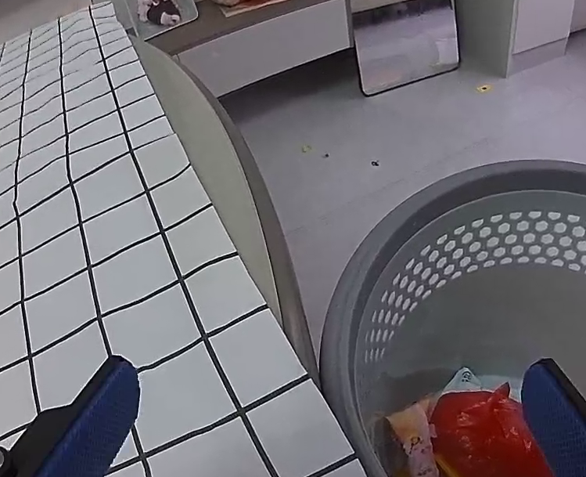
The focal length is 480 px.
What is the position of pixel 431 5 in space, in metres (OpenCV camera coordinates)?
(0.469, -0.810, 1.475)

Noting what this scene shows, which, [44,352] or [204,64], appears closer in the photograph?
[44,352]

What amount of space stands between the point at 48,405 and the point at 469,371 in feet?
1.219

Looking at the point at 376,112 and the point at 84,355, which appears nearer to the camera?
the point at 84,355

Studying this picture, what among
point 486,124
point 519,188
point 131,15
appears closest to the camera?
point 519,188

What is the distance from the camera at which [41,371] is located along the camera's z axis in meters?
0.213

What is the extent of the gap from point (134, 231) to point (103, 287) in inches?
1.55

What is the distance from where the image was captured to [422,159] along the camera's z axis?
1.337 meters

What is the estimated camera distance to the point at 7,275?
26.1cm

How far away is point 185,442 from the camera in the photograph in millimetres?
181

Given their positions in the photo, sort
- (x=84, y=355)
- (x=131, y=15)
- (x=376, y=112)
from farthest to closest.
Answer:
(x=376, y=112)
(x=131, y=15)
(x=84, y=355)

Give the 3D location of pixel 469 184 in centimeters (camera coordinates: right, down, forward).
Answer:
(10.9, -3.3, 28.3)

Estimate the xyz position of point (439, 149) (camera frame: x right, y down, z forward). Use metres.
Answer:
(0.429, -0.263, 1.352)

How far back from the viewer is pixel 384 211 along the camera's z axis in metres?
1.228

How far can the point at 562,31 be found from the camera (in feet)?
4.950

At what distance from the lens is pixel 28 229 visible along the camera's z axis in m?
0.284

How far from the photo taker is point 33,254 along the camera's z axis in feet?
0.881

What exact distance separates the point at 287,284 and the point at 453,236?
13.1cm

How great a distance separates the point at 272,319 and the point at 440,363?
0.249 metres

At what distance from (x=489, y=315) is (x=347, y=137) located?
3.728 ft

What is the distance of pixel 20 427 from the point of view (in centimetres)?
19.4

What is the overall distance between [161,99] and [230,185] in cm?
12.9

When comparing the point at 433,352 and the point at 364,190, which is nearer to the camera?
the point at 433,352
